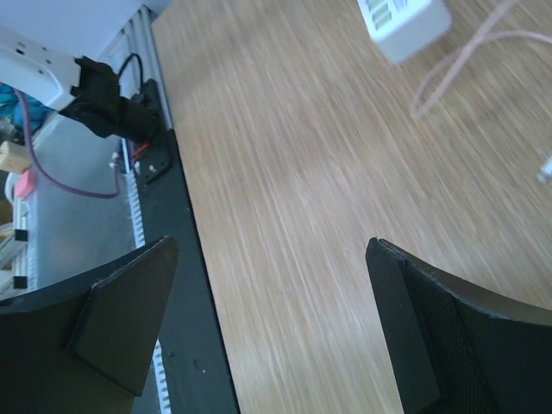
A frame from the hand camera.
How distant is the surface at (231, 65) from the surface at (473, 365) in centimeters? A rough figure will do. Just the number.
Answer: 51
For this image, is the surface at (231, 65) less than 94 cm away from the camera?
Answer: yes
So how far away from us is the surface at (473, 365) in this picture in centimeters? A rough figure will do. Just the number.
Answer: 7
